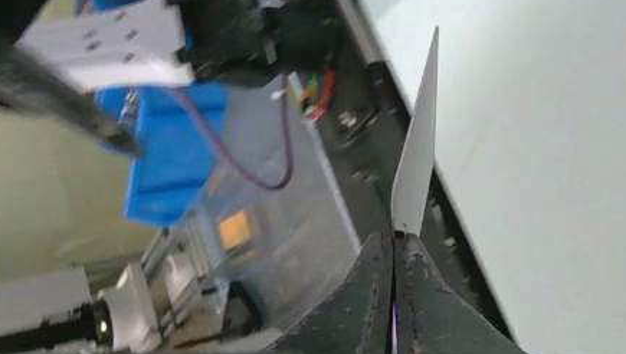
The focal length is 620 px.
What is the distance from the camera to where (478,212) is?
466 millimetres

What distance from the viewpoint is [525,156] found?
42.0 cm

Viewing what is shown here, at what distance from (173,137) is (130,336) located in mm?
493

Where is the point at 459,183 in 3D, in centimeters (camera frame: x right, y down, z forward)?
(11.7, 0.5, 48.1)

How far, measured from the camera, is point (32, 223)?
1934 mm

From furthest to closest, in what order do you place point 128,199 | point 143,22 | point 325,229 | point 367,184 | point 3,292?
point 3,292
point 128,199
point 325,229
point 367,184
point 143,22

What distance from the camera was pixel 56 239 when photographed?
2037 mm

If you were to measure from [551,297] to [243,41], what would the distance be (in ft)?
1.027

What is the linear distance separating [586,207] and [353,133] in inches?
9.82

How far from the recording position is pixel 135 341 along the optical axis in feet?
3.732

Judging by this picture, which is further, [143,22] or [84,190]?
[84,190]

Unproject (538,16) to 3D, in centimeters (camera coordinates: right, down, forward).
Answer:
(15.0, -10.7, 39.4)

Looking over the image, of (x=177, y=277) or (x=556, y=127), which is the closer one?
(x=556, y=127)

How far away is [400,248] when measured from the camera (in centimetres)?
12.8

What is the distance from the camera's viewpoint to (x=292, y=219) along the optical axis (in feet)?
2.339

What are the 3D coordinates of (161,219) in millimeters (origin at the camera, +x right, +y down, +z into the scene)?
(-208, 60, 909)

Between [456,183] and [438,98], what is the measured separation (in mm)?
70

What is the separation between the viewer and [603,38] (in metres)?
0.354

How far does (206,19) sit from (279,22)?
0.066 meters

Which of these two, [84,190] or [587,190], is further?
[84,190]

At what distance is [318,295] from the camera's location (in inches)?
27.00

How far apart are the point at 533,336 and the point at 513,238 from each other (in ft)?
0.238

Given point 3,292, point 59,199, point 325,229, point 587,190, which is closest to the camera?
point 587,190
